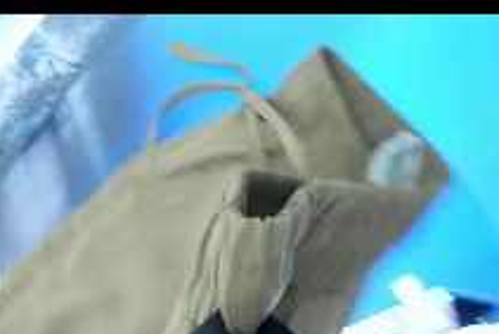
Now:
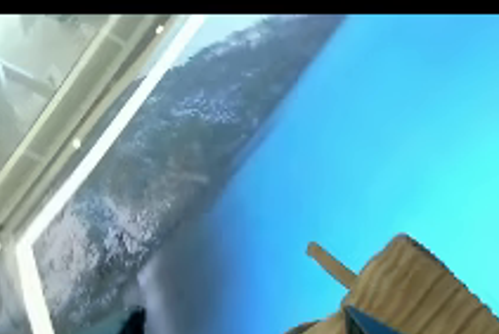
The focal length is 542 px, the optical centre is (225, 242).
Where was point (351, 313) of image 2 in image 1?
on the gripper
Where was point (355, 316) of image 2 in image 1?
on the gripper
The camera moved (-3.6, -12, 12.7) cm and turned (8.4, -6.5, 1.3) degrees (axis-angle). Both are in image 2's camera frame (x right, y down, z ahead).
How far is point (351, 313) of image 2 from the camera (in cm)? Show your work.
Match in image 1: it moves with the camera, so can't triangulate
Depth: about 15.9 cm
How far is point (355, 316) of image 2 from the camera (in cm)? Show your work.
Match in image 1: it moves with the camera, so can't triangulate
Depth: about 15.5 cm
